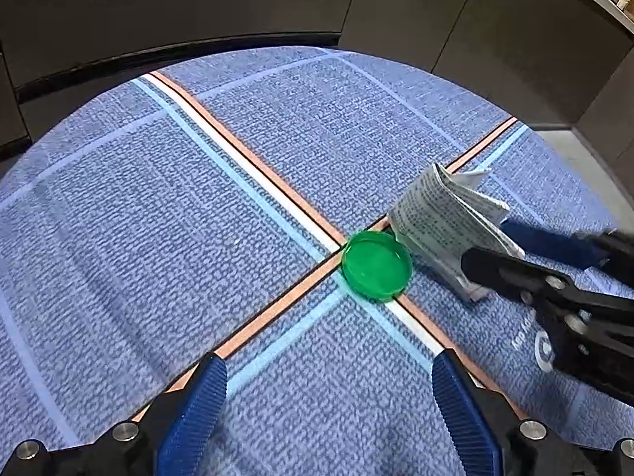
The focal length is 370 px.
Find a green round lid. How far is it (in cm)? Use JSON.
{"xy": [377, 264], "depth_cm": 19.7}
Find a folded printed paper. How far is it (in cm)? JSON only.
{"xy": [447, 225], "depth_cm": 17.9}
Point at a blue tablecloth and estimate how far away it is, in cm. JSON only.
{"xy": [115, 225], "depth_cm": 17.0}
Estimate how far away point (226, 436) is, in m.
0.137
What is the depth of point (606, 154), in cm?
159.0
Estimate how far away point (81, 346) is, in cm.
13.6
